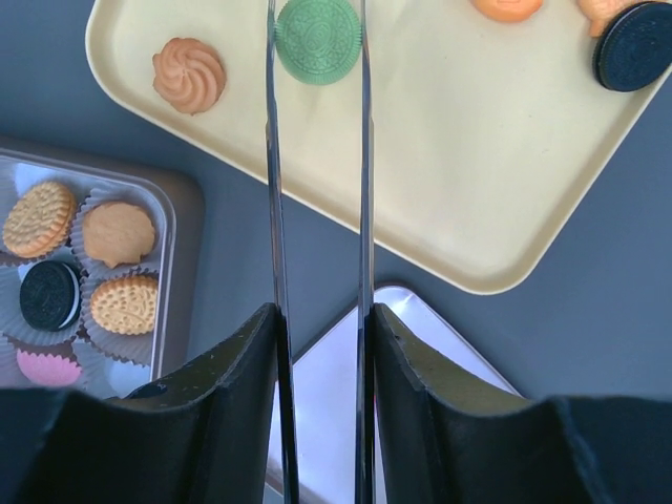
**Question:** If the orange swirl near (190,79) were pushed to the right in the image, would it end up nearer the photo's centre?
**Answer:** yes

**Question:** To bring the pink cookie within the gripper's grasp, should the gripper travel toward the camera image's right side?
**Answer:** no

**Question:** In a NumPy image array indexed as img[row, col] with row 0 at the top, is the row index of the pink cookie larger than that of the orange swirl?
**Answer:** yes

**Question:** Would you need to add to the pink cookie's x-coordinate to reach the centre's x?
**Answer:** yes

